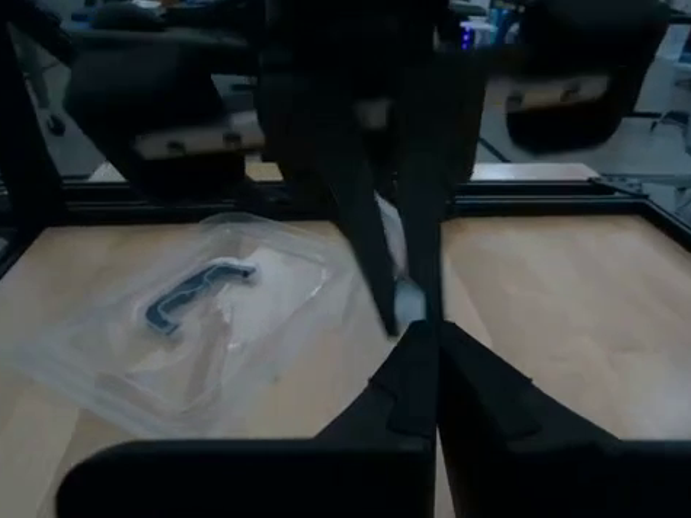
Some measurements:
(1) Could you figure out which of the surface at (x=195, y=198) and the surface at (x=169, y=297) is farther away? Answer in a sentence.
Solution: That would be the surface at (x=169, y=297).
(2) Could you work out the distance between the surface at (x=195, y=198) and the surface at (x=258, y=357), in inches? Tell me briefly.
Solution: Somewhere around 7.8 inches.
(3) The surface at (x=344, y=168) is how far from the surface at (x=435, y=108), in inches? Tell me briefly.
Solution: ~1.4 inches
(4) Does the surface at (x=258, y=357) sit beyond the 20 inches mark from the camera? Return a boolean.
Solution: False
